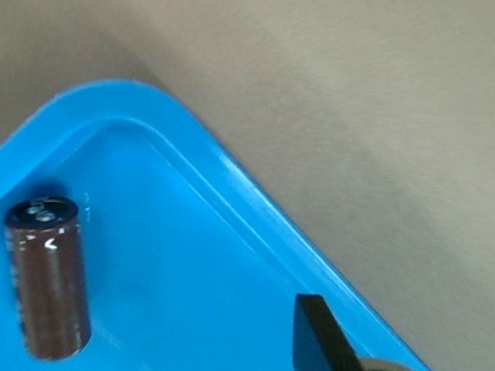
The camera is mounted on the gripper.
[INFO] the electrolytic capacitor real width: 1.1 inches
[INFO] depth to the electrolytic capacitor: 8.0 inches
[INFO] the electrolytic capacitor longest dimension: 2.5 inches
